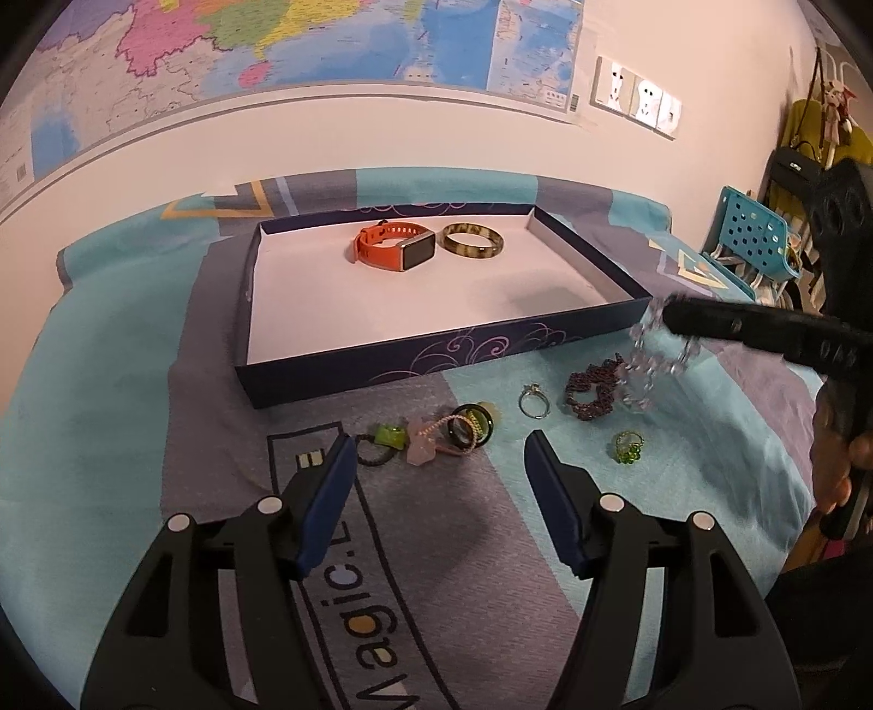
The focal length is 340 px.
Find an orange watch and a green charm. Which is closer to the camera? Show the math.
Orange watch: pixel (393, 250), depth: about 25.0 cm
Green charm: pixel (392, 437), depth: about 15.1 cm
Compare the depths: 15.1 < 25.0
Closer: green charm
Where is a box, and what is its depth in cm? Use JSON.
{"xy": [436, 349], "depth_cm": 17.8}
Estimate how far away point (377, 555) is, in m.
0.12
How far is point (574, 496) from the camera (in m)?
0.08
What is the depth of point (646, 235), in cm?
45.2
